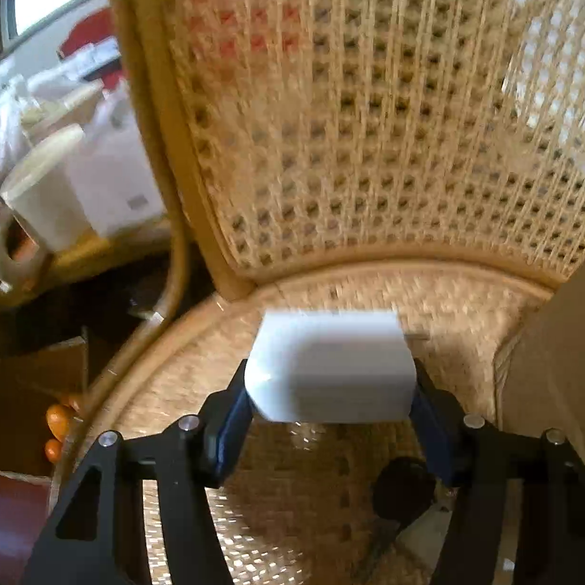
Which side of the white charger is the inner side, facing the key near (405, 485), in the image, right or left?
right
Sliding the key near (405, 485) toward the white charger? Push it left or right, as the camera sees it?
left
